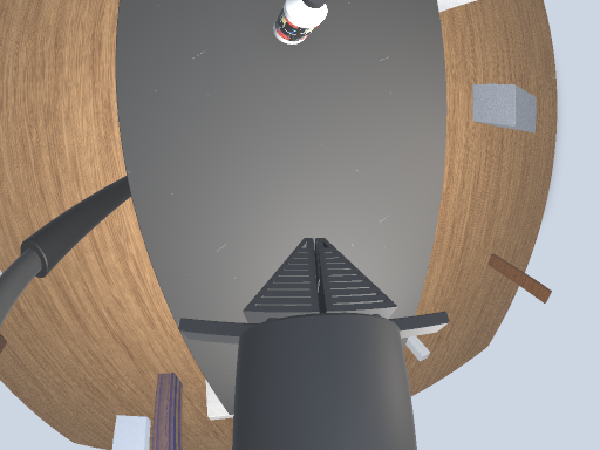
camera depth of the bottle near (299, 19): 0.24 m
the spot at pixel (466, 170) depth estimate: 1.72 m
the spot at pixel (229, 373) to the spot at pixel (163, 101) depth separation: 0.25 m
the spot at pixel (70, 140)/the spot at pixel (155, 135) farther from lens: the spot at pixel (70, 140)
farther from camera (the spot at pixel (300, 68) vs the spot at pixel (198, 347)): the spot at pixel (198, 347)
